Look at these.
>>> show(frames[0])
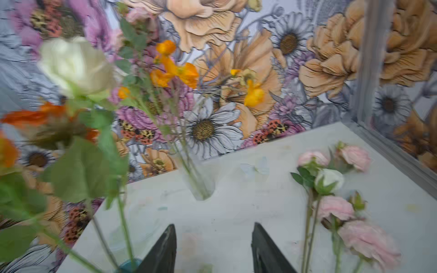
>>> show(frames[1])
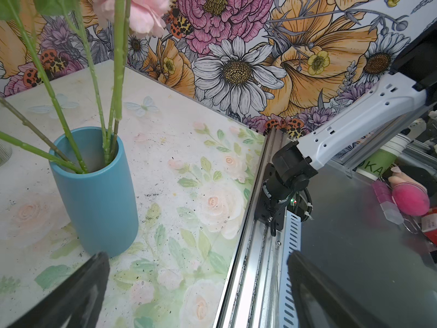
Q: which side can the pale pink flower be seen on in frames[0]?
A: right
